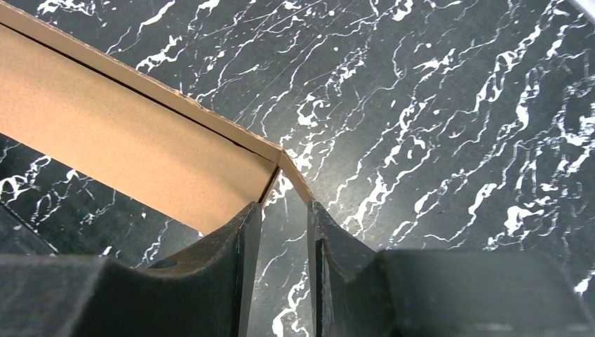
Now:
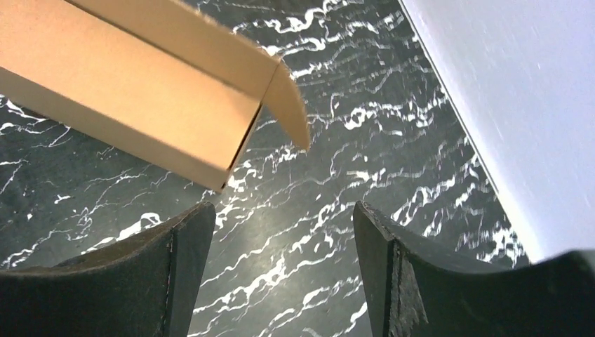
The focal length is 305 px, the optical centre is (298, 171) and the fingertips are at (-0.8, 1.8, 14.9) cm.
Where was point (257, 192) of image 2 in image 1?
[331, 120]
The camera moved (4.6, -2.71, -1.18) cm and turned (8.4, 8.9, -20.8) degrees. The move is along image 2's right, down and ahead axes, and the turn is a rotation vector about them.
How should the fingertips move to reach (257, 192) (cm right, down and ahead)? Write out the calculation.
Match in image 1: (331, 120)
Lens distortion: small
Corrected for the turn = (331, 120) rotated by (-8.4, -8.9, 20.8) degrees = (292, 171)
Parallax in x = 292 - 257 = 35 px
Pixels from centre = 292 - 298 = -6 px
Depth = (focal length · move right - pixels from centre · move ahead) / parallax = (305 · 4.6 - (-6) · (-1.18)) / 35 = (1403 - 7.08) / 35 = 1395.92 / 35 = 39.9 cm
Right of the camera ≈ -5.2 cm
Down from the camera ≈ 2.6 cm
Offset = (right, down, depth) - fingertips = (-5.2, 2.6, 39.9) - (-0.8, 1.8, 14.9) = (-4.4, 0.8, 25.0) cm
Between the fingers? no
